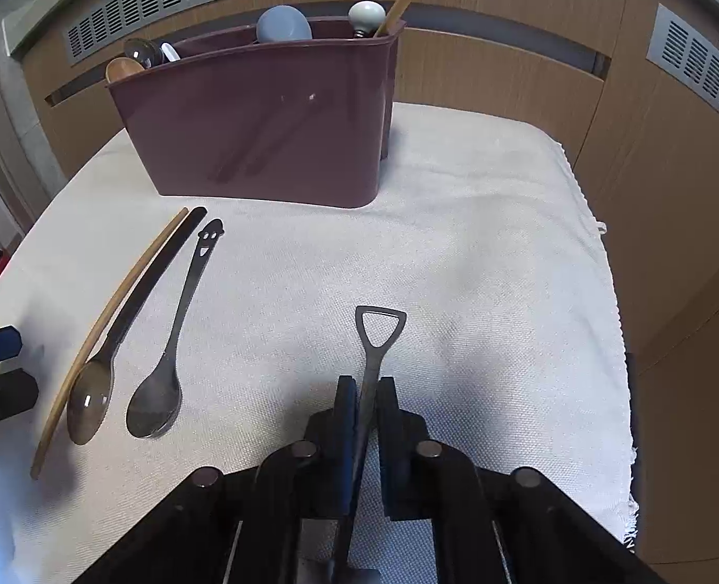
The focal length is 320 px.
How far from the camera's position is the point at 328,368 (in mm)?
132

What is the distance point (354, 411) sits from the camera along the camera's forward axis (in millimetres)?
102

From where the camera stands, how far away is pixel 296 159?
0.17 metres

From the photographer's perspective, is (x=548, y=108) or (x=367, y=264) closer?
(x=367, y=264)

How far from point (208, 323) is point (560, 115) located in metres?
0.37

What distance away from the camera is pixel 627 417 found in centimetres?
11.0

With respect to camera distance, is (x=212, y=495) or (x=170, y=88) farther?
(x=170, y=88)

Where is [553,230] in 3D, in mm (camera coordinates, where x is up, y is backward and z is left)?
(39, -170, -119)

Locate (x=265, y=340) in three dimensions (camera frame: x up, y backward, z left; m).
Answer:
(-0.022, -0.141, 0.043)

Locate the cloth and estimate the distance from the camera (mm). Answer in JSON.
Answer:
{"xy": [473, 261], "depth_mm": 161}

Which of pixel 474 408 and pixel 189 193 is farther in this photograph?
pixel 189 193

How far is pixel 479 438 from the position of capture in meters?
0.11

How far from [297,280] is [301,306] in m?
0.02

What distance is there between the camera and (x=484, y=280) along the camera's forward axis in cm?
15.2

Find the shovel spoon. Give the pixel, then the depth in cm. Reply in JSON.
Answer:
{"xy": [377, 345], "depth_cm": 13.8}

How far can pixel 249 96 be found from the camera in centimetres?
13.6

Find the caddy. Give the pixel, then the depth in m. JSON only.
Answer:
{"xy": [264, 120], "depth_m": 0.149}

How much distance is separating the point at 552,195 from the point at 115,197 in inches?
14.02

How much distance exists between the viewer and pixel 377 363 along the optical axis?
0.13 m
